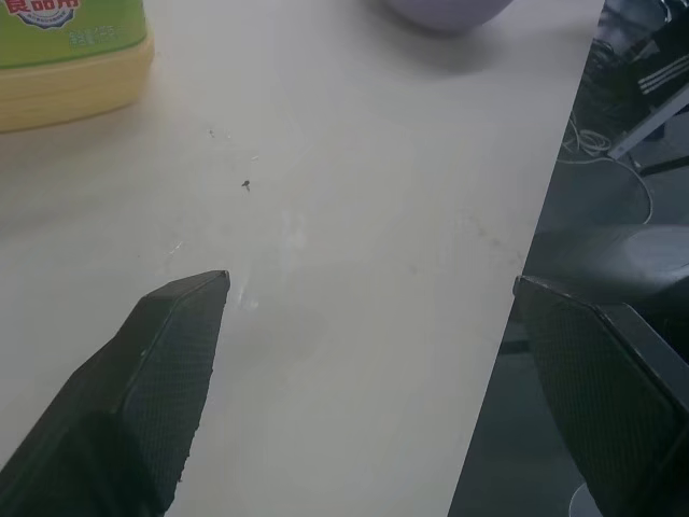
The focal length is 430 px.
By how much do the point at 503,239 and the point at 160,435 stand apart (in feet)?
0.825

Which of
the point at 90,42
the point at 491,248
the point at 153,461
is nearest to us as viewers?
the point at 153,461

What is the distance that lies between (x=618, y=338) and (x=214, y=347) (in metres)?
0.077

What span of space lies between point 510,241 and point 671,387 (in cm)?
22.7

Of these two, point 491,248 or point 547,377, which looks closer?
point 547,377

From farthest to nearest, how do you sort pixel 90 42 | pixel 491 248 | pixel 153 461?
pixel 491 248
pixel 90 42
pixel 153 461

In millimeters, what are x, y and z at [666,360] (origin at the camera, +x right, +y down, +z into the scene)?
(50, 15, 65)

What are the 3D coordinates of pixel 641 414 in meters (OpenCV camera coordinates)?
(0.044, 0.023, 0.063)

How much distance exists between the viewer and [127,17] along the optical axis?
0.645ft

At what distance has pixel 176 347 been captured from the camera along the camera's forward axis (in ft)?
0.237

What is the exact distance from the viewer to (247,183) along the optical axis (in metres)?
0.240

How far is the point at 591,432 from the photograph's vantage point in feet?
0.236

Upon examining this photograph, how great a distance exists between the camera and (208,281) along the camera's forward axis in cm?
9.2

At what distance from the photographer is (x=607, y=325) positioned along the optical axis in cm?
7.2

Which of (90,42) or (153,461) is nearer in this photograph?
(153,461)

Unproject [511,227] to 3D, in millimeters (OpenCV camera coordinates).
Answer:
(112, -21, 283)

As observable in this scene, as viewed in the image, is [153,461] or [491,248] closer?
[153,461]

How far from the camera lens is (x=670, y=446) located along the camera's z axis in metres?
0.061

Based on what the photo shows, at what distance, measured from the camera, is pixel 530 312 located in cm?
9.7

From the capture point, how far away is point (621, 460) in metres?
0.065
